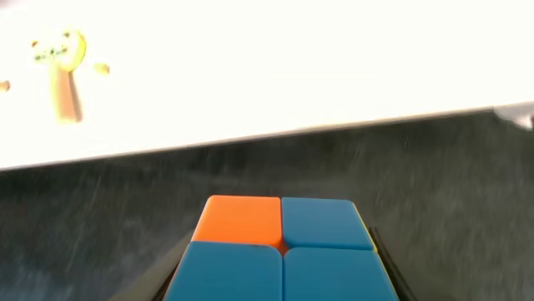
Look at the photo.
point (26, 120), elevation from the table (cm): 0
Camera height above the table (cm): 21
